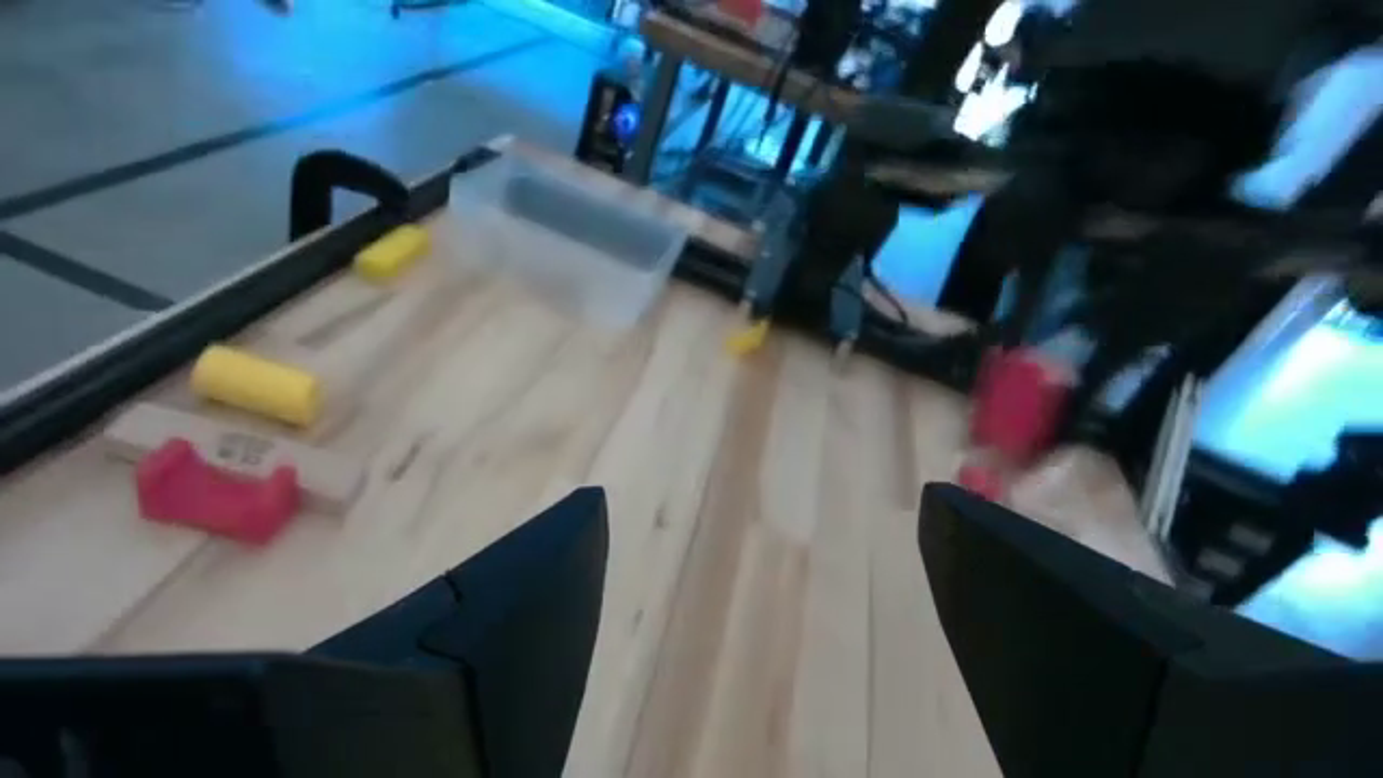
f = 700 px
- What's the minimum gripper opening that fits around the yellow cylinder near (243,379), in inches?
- around 1.2 inches
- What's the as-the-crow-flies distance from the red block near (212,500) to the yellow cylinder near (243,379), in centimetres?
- around 8.1 centimetres
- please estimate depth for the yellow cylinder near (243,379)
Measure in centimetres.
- around 39.1 centimetres
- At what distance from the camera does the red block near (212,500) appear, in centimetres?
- around 34.1 centimetres
